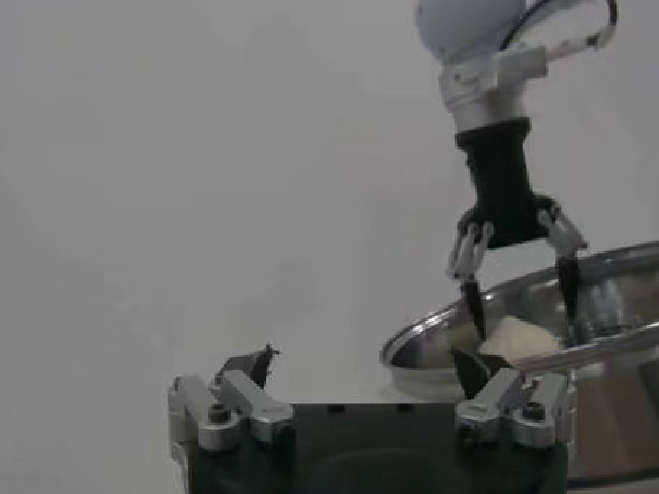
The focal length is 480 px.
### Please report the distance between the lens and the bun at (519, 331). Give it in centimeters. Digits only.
42.9

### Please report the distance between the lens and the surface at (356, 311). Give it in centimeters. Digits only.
65.6

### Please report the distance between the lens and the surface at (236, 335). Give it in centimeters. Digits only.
63.8

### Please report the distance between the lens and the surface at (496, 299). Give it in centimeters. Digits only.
49.0

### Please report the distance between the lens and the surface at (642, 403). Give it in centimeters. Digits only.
23.1

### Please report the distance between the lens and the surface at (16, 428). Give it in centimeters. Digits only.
60.6

